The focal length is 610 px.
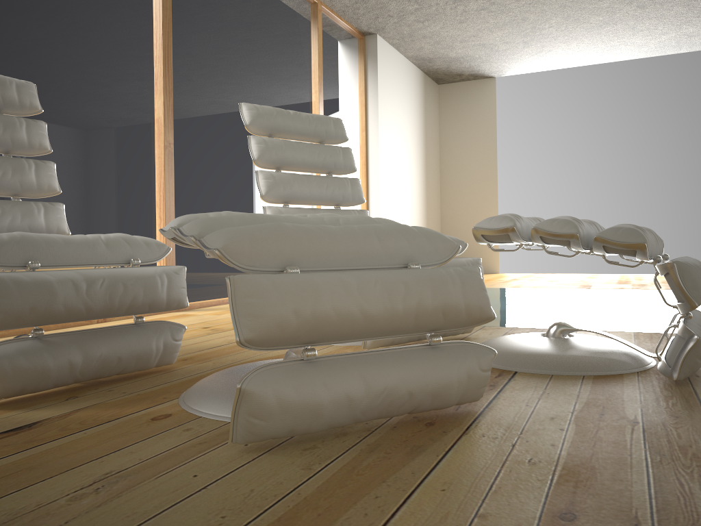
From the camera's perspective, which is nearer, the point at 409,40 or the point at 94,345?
the point at 94,345

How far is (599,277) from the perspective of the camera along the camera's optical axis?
20.6 ft

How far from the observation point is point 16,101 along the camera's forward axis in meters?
2.12

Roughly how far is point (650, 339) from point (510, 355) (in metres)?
0.77

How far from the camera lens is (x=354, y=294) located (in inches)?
42.8

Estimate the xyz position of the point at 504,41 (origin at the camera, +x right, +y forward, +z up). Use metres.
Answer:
(1.58, 6.25, 2.09)

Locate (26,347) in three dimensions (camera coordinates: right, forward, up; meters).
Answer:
(-0.74, 1.39, -0.24)

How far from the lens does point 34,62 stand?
8.78ft

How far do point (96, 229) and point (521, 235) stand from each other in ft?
7.04

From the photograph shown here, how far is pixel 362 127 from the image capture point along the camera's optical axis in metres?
5.98

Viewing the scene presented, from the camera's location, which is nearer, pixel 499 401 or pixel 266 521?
pixel 266 521

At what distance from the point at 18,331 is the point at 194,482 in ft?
6.66

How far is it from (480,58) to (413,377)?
6.27 m

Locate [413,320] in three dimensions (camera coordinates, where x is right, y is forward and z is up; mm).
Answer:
(119, 1156, -145)

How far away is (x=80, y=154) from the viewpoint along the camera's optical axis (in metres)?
2.89

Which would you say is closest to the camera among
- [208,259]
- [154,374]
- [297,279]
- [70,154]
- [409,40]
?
[297,279]

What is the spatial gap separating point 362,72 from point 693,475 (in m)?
5.51

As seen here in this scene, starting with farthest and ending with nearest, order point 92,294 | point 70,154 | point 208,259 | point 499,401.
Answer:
point 208,259 > point 70,154 > point 92,294 > point 499,401

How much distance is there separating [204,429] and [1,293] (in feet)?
1.83

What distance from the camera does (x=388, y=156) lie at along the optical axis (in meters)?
6.19

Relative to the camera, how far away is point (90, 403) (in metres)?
1.38

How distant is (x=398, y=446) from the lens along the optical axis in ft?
3.44

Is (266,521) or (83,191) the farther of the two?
(83,191)
